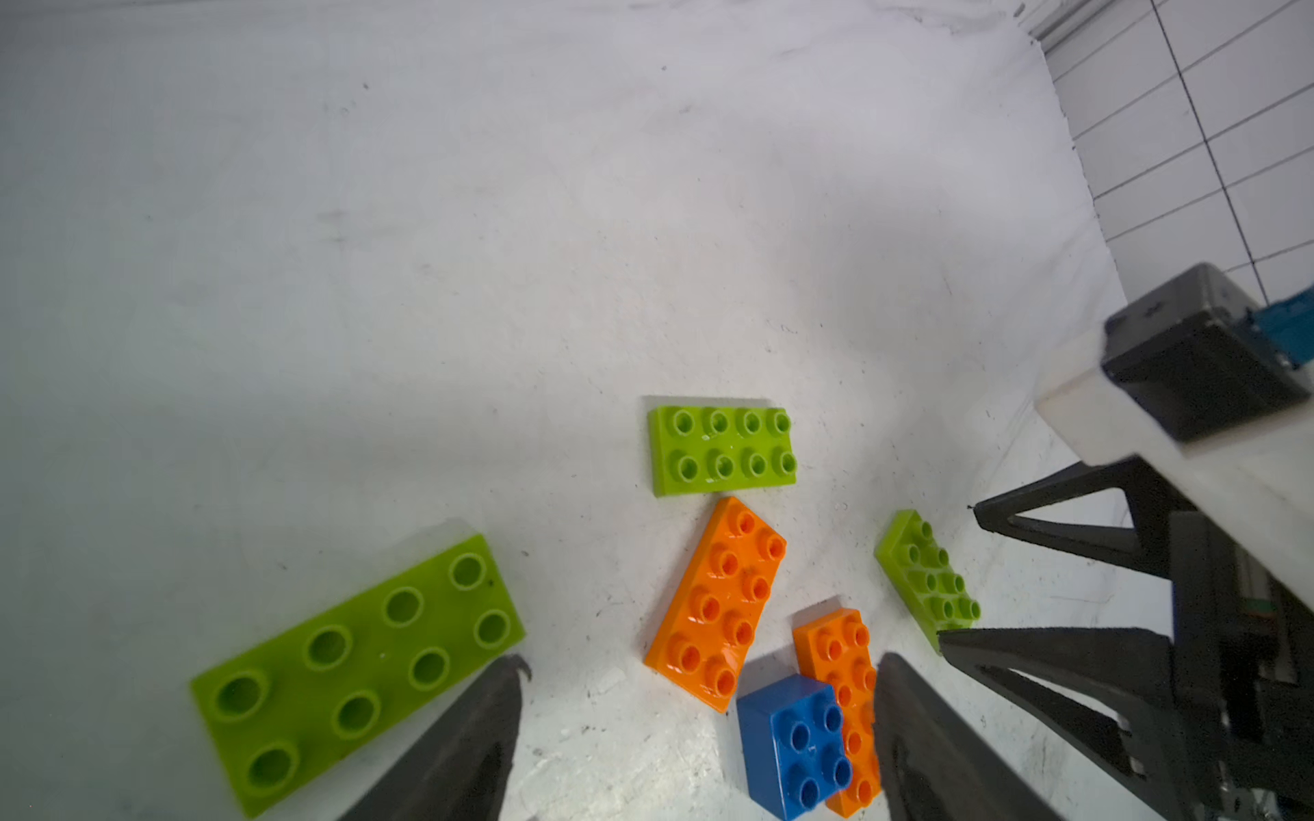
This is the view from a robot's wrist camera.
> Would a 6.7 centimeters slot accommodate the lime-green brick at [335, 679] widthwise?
yes
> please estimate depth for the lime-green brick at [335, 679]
10.7 centimeters
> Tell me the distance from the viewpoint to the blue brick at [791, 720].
15.3 centimeters
